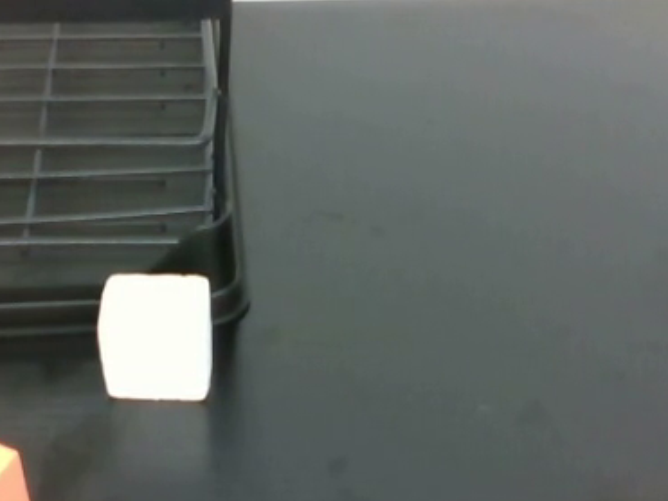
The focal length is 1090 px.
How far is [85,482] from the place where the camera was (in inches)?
13.63

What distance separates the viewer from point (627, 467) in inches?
14.61

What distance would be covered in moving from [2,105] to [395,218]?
0.196 meters

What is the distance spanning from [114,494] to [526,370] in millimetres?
156

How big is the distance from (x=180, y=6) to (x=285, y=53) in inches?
9.17

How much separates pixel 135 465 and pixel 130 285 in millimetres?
64

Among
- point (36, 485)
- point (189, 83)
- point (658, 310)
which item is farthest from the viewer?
point (189, 83)

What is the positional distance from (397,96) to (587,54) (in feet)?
0.384

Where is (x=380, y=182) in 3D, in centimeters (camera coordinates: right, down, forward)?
(2.1, -3.0, 48.9)

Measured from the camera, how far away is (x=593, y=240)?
0.468 m

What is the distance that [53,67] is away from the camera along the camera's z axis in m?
0.536

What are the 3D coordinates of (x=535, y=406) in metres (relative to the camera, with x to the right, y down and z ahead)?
(0.072, 0.055, 0.388)

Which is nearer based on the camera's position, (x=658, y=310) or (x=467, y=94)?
(x=658, y=310)

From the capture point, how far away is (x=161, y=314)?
372 mm

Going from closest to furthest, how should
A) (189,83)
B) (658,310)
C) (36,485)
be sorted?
(36,485)
(658,310)
(189,83)

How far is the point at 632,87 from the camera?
57.3 centimetres

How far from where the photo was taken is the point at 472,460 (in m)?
0.366

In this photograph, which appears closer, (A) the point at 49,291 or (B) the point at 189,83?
(A) the point at 49,291

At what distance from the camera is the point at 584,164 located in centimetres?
51.2

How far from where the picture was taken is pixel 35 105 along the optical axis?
20.40 inches

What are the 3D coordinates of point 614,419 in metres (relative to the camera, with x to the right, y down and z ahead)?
(0.099, 0.060, 0.388)

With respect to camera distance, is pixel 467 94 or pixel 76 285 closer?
pixel 76 285

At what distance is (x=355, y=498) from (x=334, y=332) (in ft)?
0.256
